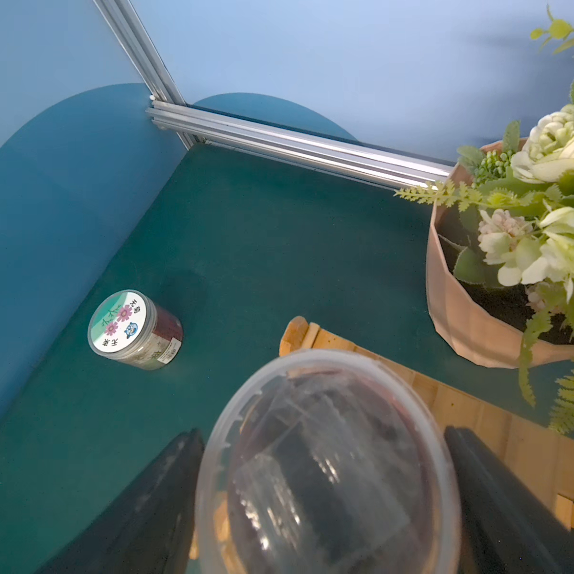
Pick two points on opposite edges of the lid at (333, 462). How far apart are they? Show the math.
True size ≈ 6.4 cm
Endpoints: (202, 462), (450, 462)
Apparent size = 450 - 202 = 248 px
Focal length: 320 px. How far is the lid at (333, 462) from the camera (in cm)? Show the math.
Distance = focal length × true size / apparent size = 320 × 6.4 / 248 = 8.3 cm
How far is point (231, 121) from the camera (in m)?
0.550
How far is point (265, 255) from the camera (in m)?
0.521
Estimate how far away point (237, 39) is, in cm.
45.0
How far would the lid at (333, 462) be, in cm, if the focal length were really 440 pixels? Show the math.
Distance = focal length × true size / apparent size = 440 × 6.4 / 248 = 11.4 cm
